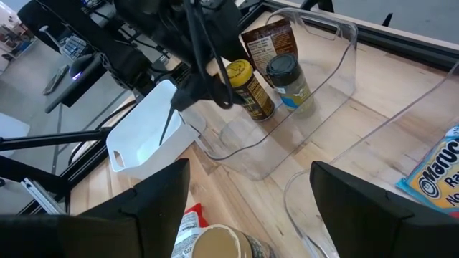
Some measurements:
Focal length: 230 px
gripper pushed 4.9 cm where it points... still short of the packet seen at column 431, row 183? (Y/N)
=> Y
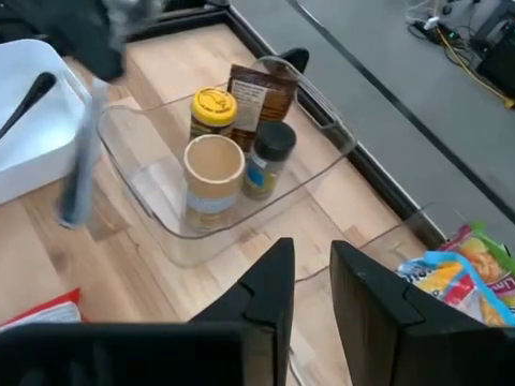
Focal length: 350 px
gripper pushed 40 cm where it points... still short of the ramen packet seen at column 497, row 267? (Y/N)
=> N
